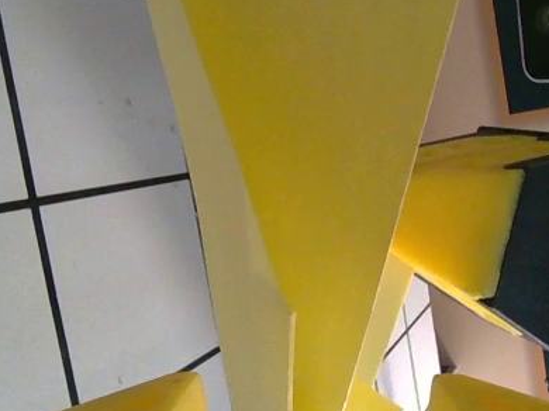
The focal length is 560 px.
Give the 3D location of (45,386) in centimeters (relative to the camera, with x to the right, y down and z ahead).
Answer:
(-9.1, 7.2, 22.9)

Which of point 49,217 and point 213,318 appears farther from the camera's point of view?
point 213,318

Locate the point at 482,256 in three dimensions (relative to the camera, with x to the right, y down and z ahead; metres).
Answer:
(0.051, 0.013, 0.134)

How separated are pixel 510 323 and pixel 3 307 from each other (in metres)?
0.181

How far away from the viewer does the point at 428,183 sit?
0.454ft

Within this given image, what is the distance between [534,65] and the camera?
0.612ft

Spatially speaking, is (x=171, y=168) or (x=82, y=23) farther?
(x=171, y=168)

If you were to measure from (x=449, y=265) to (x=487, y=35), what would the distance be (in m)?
0.596

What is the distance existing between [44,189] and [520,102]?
22.61 inches

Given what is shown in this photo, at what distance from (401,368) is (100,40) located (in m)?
0.440

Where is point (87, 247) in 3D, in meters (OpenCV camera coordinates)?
(-0.083, 0.018, 0.253)

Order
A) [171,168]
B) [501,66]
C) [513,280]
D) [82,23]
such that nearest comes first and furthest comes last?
1. [513,280]
2. [82,23]
3. [171,168]
4. [501,66]

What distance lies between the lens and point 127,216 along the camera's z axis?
27.4 centimetres

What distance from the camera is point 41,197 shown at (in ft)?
0.773

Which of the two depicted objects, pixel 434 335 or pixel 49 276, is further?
pixel 434 335

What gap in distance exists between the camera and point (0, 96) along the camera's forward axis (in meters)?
0.224

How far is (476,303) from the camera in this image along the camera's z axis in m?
0.140

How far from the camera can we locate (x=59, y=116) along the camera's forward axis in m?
0.247

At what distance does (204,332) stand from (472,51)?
513 millimetres

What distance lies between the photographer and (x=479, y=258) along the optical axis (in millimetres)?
134

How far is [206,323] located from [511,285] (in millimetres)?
208

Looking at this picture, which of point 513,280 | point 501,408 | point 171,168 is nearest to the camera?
point 501,408

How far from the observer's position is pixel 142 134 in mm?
288
